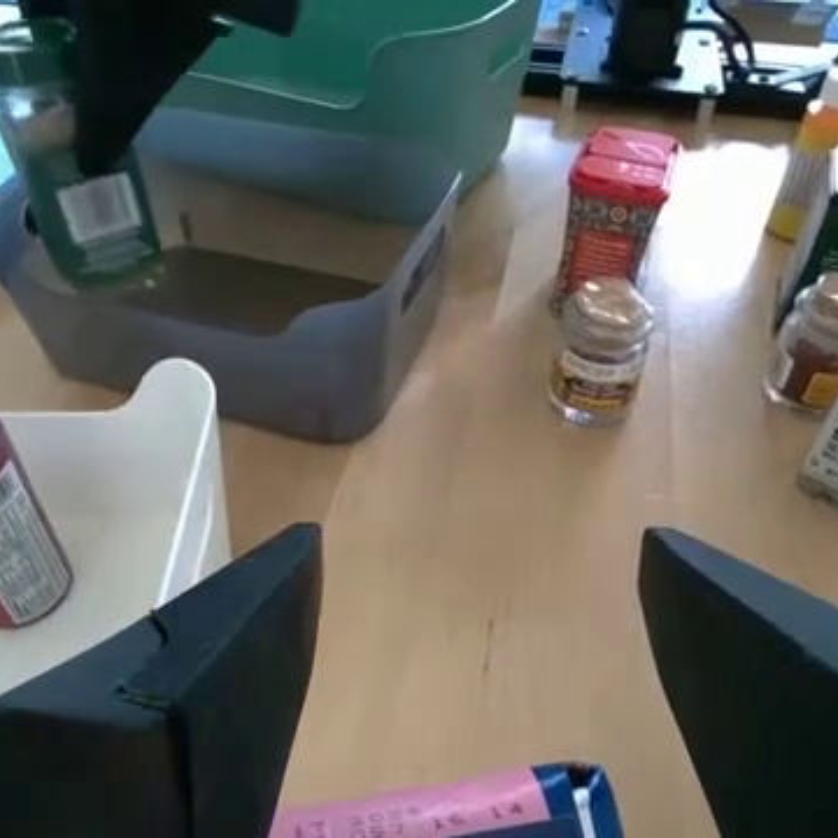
Which half of the frame is the better place to drop a tool that must not touch the green-capped spice jar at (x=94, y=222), right or left? Answer: right
If the photo were rotated 180 degrees, which side would the green-capped spice jar end up on, left or right? Answer: right
